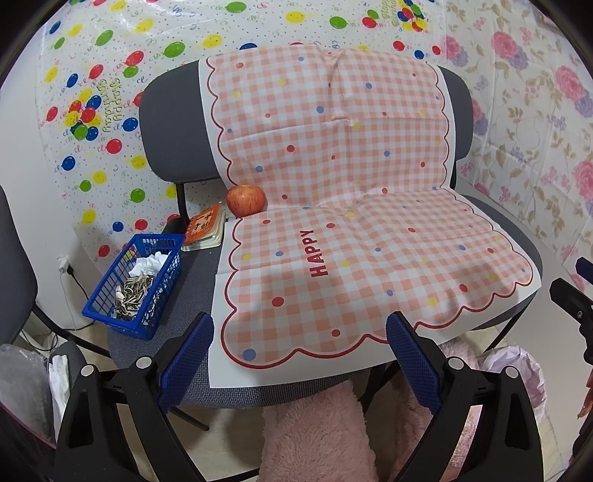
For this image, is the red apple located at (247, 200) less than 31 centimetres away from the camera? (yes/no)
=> No
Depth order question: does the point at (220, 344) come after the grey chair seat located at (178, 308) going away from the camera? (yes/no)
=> No
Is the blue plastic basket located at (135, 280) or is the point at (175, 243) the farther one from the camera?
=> The point at (175, 243)
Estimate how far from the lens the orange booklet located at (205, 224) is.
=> 40.1 centimetres
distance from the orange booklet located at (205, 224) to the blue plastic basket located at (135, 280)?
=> 17.2 centimetres
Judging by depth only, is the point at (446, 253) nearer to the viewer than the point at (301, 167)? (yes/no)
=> Yes
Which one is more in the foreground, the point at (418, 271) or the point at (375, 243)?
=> The point at (418, 271)
